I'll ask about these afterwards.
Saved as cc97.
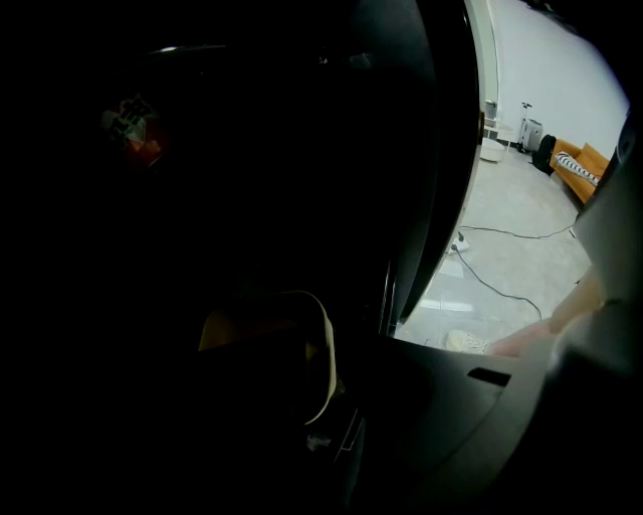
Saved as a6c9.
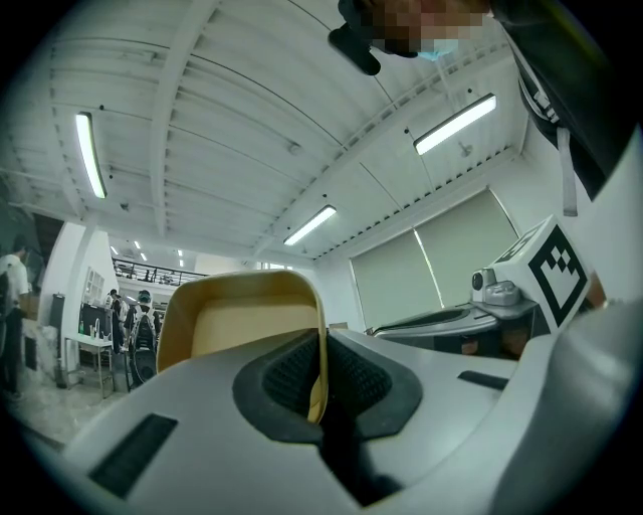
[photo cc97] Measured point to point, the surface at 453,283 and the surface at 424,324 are 34.7 centimeters apart.
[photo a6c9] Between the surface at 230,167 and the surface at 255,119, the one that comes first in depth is the surface at 255,119.
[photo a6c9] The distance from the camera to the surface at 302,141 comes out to 158.2 centimeters.
